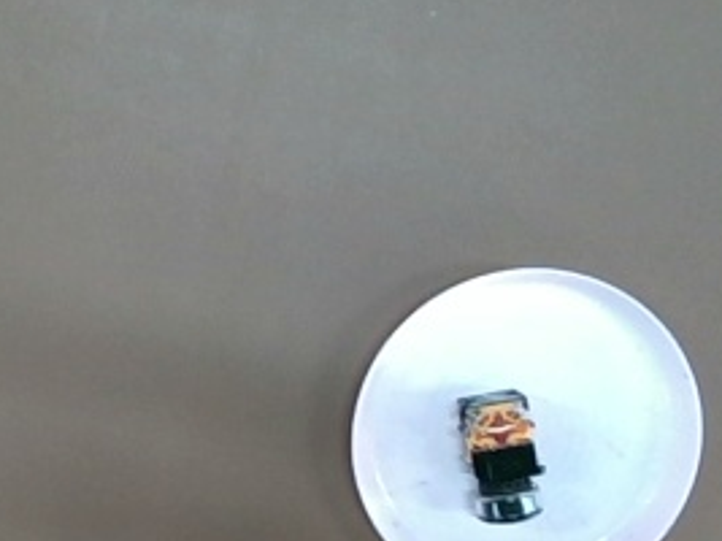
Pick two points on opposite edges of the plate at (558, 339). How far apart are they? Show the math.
Physical span ≈ 18.5 cm
Edge pixels: (352, 436), (701, 436)
Span in the image = 701 - 352 = 349 px
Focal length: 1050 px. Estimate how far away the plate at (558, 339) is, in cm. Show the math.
Depth = focal length × physical span / span in the image = 1050 × 18.5 / 349 = 55.7 cm
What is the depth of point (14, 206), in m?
0.570
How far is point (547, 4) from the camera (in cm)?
53.6
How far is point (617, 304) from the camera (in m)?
0.548
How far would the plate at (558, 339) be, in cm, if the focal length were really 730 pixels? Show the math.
Depth = focal length × physical span / span in the image = 730 × 18.5 / 349 = 38.7 cm
